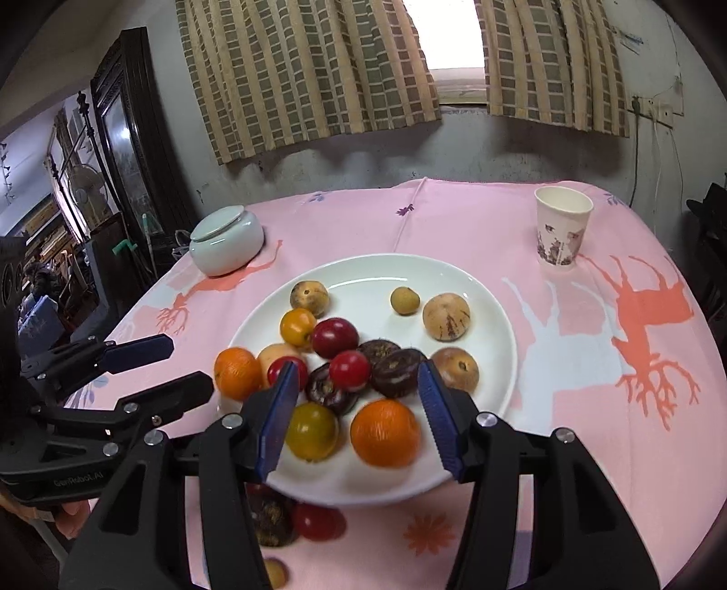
(1) depth check: the point at (221, 323) beyond the point at (246, 174)?
Solution: No
(2) Range to the point at (216, 393)? Measure in inches. A rough figure will do.
Solution: 10
(3) Find the depth of the point at (178, 239). Measure in inches. A rough figure will do.
Solution: 44
